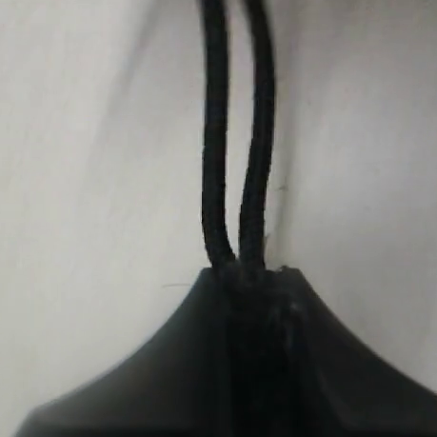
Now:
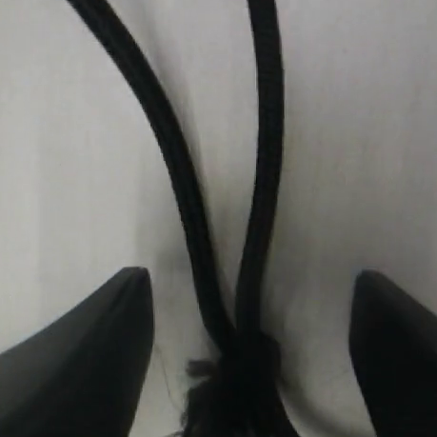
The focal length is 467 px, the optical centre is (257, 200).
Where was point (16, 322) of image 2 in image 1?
out of view
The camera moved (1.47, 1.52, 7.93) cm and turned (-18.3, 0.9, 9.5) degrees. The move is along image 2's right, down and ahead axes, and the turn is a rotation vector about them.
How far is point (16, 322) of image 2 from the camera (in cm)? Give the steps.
In image 1: out of view, so can't triangulate
Depth by eye ≈ 15.8 cm
